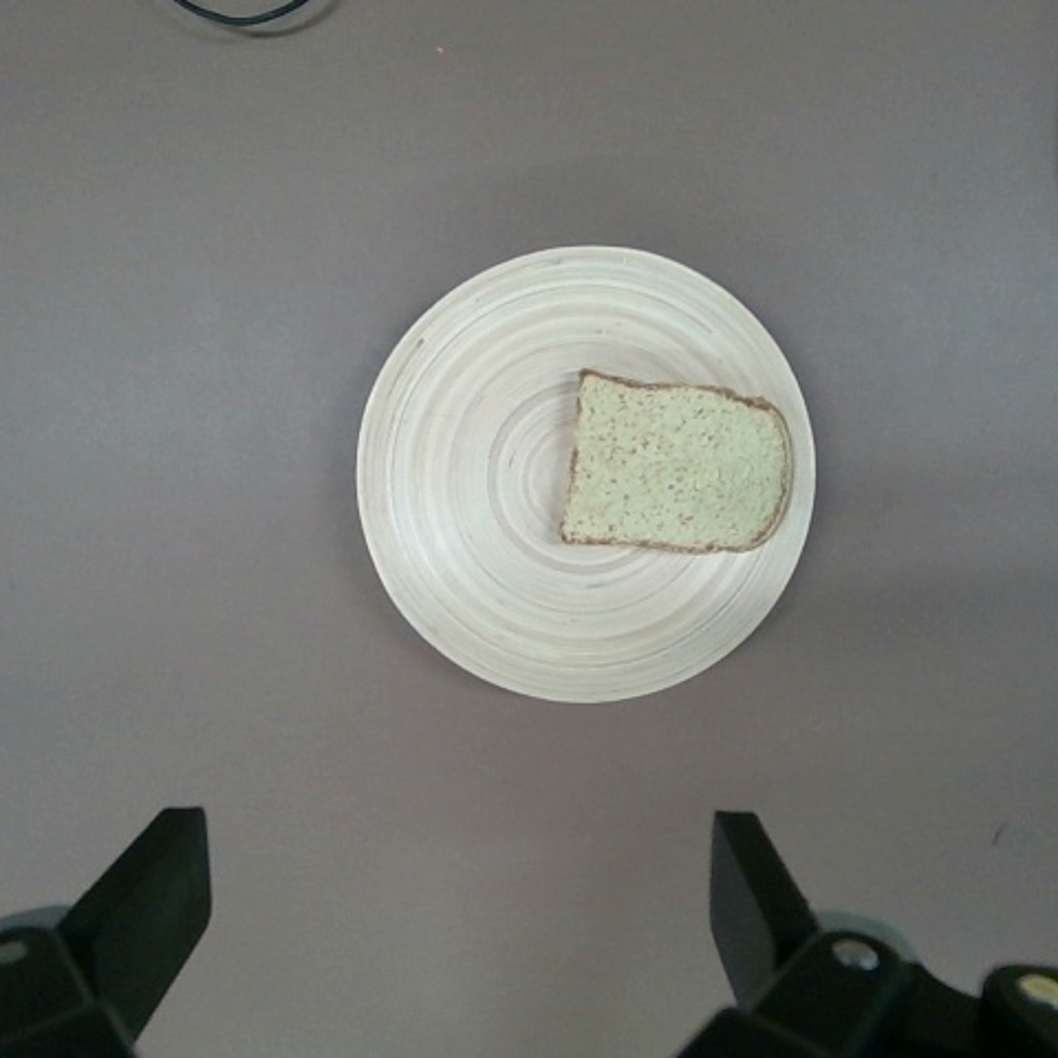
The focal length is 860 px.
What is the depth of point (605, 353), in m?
0.580
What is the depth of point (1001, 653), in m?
0.611
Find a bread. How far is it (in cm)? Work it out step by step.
Pixel: (679, 468)
Endpoints: (574, 456), (791, 483)
Size in pixels = √((791 − 574)² + (483 − 456)²) = 219 px
True size ≈ 14.3 cm
Distance from the camera = focal length × true size ÷ size in pixels = 860 × 14.3 ÷ 219 = 56.2 cm
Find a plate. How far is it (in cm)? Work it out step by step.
Pixel: (470, 413)
Endpoints: (358, 474), (814, 474)
Size in pixels = 814 − 358 = 456 px
True size ≈ 30.2 cm
Distance from the camera = focal length × true size ÷ size in pixels = 860 × 30.2 ÷ 456 = 57.0 cm
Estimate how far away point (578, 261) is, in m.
0.552
